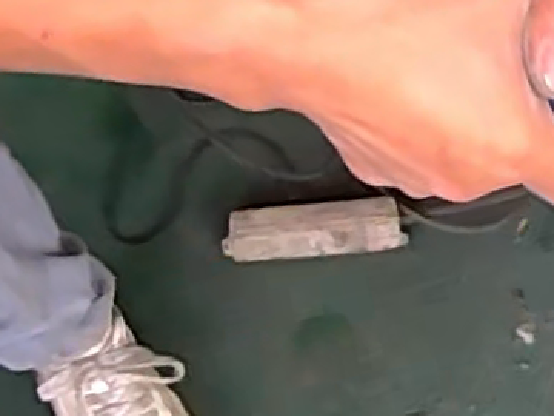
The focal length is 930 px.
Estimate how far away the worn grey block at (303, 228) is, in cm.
94.2
